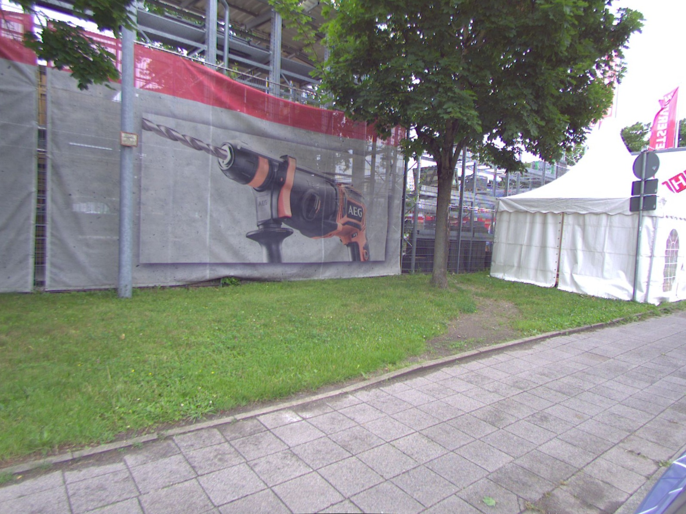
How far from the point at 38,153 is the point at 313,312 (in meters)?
4.81

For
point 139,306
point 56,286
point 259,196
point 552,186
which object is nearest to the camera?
point 139,306

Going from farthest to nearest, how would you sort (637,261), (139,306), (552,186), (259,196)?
(552,186) → (637,261) → (259,196) → (139,306)

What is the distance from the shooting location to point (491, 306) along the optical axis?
8090mm

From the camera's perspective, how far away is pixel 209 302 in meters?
6.47

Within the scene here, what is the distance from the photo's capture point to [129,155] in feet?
23.7

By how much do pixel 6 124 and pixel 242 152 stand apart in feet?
12.2

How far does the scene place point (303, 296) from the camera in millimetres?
7399

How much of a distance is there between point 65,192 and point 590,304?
9669 mm

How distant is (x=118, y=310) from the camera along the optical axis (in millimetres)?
5743

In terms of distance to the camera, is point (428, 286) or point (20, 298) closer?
point (20, 298)

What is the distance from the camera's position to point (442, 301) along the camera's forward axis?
7451 millimetres

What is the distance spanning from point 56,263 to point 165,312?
7.62 feet

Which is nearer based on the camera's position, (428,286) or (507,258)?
(428,286)

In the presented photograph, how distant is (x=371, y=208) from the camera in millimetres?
10719

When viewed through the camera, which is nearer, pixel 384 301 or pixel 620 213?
pixel 384 301

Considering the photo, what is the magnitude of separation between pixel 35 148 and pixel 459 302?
7.44m

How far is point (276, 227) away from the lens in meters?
9.12

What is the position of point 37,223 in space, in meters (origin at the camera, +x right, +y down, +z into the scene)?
(-5.38, -0.57, 7.49)

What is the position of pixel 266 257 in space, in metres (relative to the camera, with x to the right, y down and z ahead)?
(-1.62, 0.01, 8.95)

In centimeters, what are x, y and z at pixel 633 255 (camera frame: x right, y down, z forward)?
(665, -3, 971)

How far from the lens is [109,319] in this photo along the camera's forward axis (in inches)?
211

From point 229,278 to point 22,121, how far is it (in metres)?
4.06
